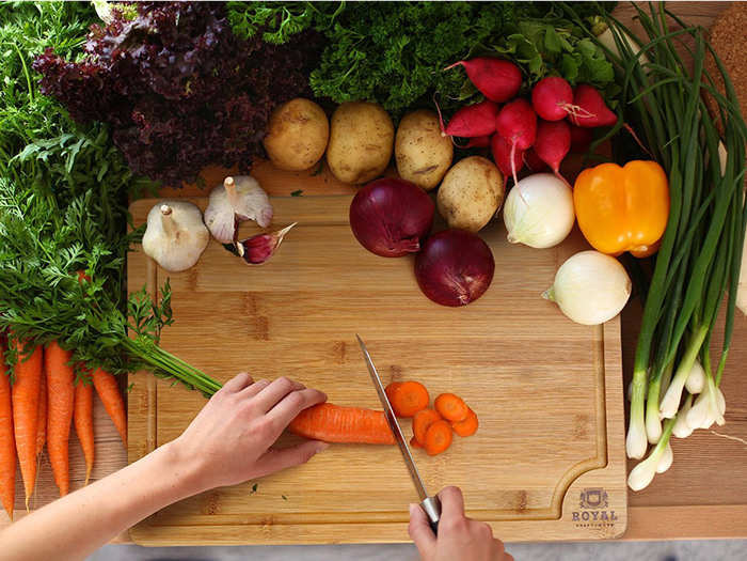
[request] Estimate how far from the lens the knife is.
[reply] ~87.4 cm
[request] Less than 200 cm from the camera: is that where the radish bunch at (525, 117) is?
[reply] yes
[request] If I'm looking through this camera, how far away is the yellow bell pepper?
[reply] ~89.8 cm
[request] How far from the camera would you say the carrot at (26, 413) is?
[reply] ~92.5 cm
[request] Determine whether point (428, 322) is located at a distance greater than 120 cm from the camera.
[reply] no
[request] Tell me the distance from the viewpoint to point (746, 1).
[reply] ~97.5 cm
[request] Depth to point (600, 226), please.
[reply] ~90.1 cm
